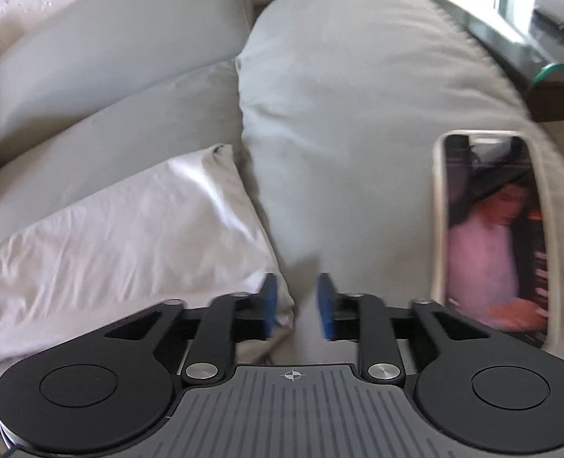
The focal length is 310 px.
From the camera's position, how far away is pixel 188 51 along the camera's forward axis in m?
0.460

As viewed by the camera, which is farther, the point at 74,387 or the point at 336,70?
the point at 336,70

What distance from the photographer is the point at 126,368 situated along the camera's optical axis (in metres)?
0.055

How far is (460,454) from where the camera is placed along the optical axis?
0.032 metres

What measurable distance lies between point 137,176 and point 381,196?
292mm

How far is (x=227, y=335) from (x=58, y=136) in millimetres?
649

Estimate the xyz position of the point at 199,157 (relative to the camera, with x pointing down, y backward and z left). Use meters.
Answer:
(-0.079, -0.328, 0.092)

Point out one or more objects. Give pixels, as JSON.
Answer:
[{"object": "glass table", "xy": [537, 42]}, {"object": "phone", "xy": [497, 236]}]

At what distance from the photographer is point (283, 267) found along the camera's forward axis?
0.238 meters

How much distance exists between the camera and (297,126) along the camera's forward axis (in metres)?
0.281

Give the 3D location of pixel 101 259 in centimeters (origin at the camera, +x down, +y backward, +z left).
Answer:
(3.4, -28.4, 19.0)

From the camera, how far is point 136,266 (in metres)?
0.270

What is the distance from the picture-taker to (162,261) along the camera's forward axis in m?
0.266

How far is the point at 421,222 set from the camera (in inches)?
7.36

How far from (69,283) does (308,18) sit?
1.460 feet

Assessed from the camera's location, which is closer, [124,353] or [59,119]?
[124,353]

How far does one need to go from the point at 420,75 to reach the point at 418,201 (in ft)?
0.397

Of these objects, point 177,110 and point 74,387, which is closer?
point 74,387
